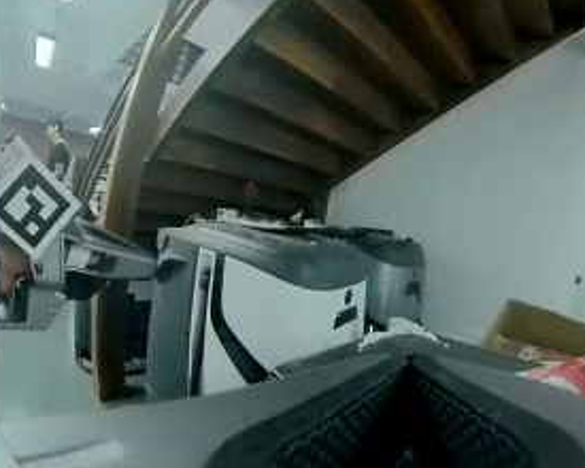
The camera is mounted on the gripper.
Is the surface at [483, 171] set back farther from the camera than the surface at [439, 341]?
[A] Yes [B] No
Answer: A
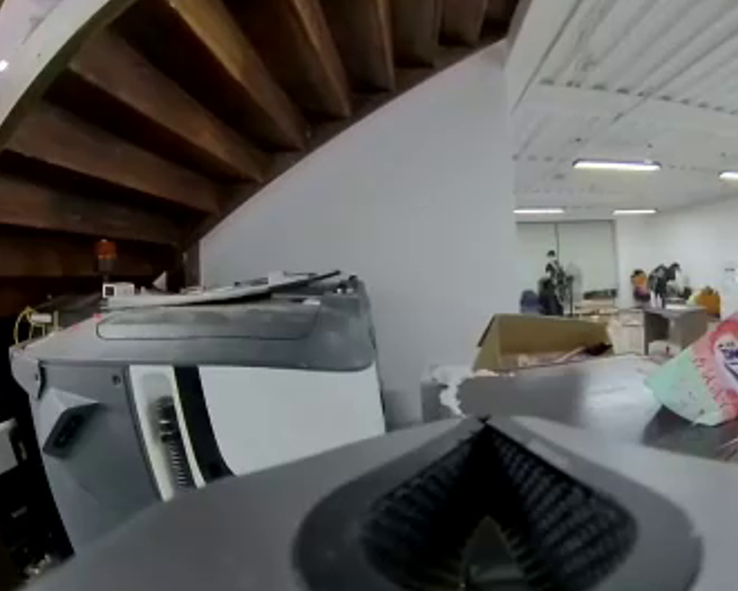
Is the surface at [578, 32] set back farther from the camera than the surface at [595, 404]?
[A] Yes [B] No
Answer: A
